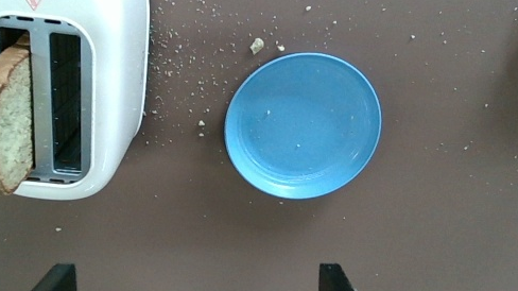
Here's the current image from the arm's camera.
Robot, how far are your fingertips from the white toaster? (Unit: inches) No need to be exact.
9 inches
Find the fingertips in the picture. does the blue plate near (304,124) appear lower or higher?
higher
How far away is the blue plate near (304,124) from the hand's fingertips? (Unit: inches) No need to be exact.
15 inches
